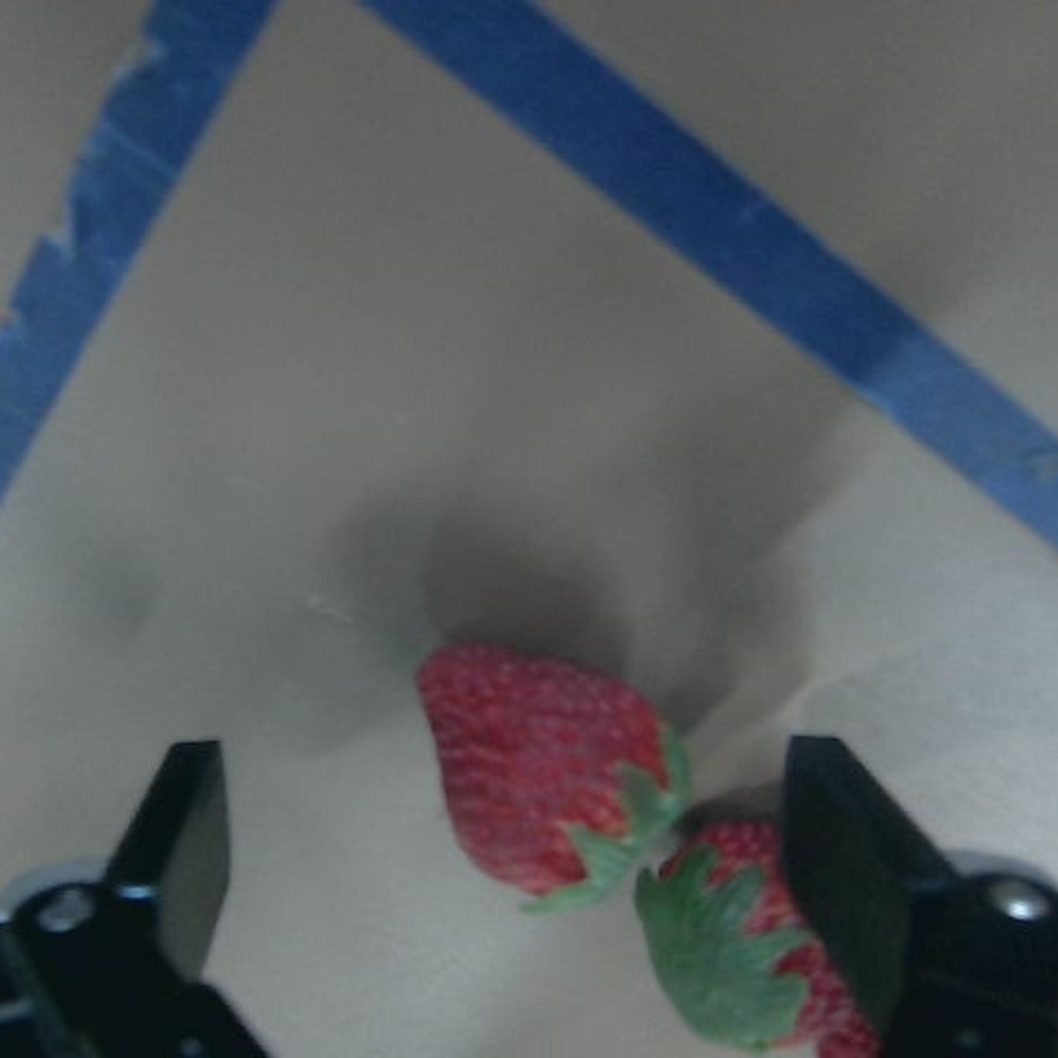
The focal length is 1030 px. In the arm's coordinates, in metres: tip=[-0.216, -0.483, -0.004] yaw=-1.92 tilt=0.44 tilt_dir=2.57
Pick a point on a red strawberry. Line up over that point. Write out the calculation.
Red strawberry: pixel (565, 770)
Where the gripper would land: (501, 775)
Error right in the picture ≈ 0.009 m
Error up in the picture ≈ 0.029 m
Picture right, in the arm's axes = (cos(yaw), sin(yaw)) = (cos(-1.92), sin(-1.92)) = (-0.342, -0.940)
Picture up, in the arm's axes = (-sin(yaw), cos(yaw)) = (0.940, -0.342)
Move = error right × picture right + error up × picture up = 0.009 × (-0.342, -0.940) + 0.029 × (0.940, -0.342) = (0.024, -0.018) m
Goal = tip + move = (-0.216, -0.483) + (0.024, -0.018) = (-0.192, -0.501) m
Distance to move = √(0.024² + (-0.018)²) = 0.030 m
Lined up already (within 0.02 m)? 0.030 ≥ 0.02, so no
